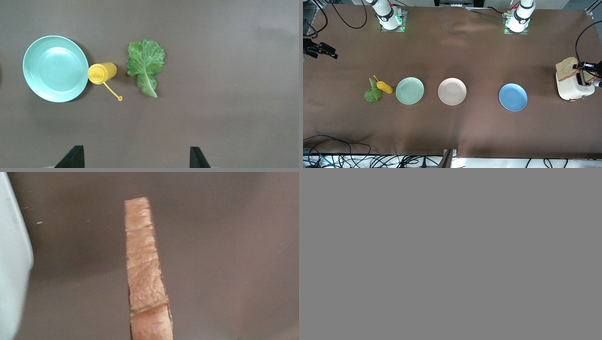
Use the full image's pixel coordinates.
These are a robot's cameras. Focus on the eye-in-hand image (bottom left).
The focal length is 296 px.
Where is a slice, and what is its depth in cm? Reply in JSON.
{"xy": [148, 297], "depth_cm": 13.3}
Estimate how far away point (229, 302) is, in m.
0.622
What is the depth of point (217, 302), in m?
0.609
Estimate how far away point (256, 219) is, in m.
0.534
